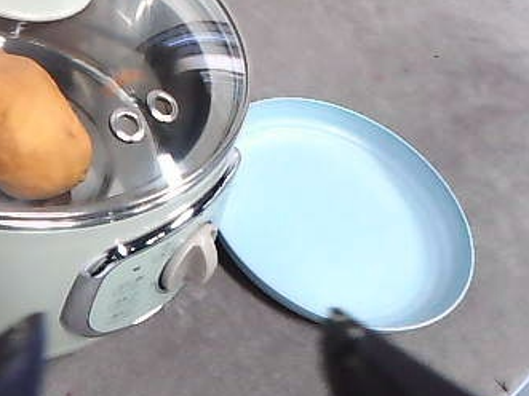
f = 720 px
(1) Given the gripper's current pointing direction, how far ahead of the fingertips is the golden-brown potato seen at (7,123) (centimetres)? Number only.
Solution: 23.7
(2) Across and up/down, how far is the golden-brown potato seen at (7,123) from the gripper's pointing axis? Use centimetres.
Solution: 9.0 to the left, then 2.6 down
